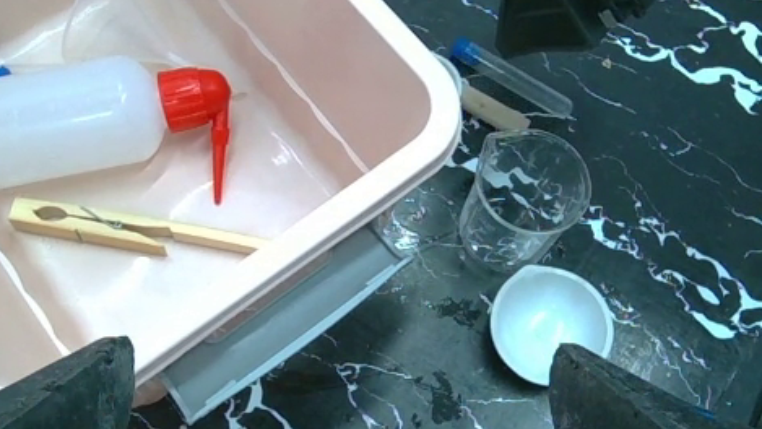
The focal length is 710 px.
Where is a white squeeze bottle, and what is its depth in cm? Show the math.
Pixel: (77, 117)
Edges: (82, 173), (88, 61)
Apparent size = sqrt((88 - 82)**2 + (173 - 61)**2) = 112 px
Physical size ~ 6.1 cm
Distance = focal length * physical size / apparent size = 710 * 6.1 / 112 = 38.7 cm
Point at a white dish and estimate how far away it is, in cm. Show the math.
Pixel: (551, 311)
Edges: (495, 346), (600, 294)
Apparent size = sqrt((600 - 495)**2 + (346 - 294)**2) = 117 px
Physical size ~ 6.4 cm
Distance = focal length * physical size / apparent size = 710 * 6.4 / 117 = 38.8 cm
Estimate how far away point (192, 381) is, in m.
0.255
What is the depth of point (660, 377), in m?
0.387
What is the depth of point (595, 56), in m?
0.453
